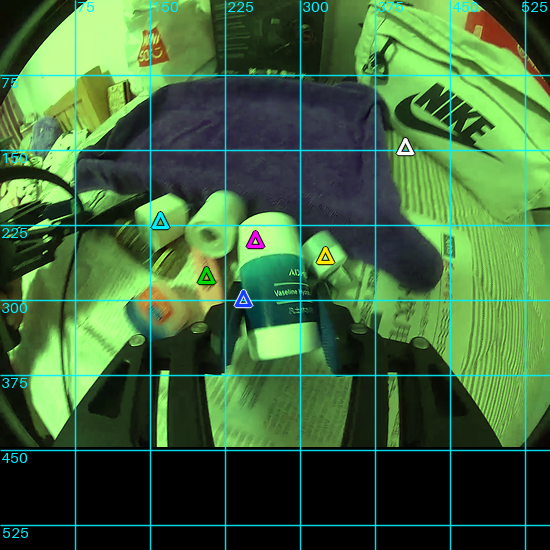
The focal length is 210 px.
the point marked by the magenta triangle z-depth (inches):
4.3
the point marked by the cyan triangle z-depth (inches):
4.7
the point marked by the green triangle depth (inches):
4.8
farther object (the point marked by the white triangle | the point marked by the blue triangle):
point marked by the white triangle
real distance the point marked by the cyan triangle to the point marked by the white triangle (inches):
10.6
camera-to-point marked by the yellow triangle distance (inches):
4.5
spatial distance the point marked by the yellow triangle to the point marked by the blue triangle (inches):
2.0
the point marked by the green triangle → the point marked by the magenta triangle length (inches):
1.6
